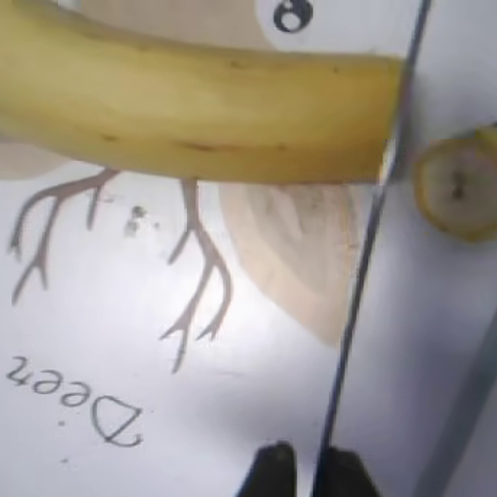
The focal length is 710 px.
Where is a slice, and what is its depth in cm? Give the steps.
Location: (470, 183)
Edges: (457, 135), (488, 238)
Apparent size = √((488 − 457)² + (238 − 135)²) = 108 px
True size ≈ 3.2 cm
Depth = focal length × true size ÷ apparent size = 710 × 3.2 ÷ 108 = 21.0 cm
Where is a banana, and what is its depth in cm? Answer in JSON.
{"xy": [131, 94], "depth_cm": 17.5}
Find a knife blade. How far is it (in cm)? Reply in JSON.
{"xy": [362, 273], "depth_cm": 21.8}
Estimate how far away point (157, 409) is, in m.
0.23
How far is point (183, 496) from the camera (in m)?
0.23
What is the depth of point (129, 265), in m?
0.22
